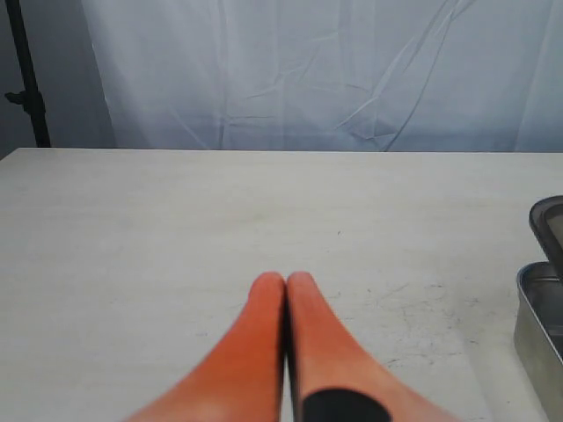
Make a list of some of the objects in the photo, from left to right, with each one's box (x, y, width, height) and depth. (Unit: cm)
1. black stand pole: [5, 0, 46, 148], 69.7 cm
2. white plastic sheet: [83, 0, 480, 151], 70.1 cm
3. silver metal container: [514, 262, 49, 160], 29.2 cm

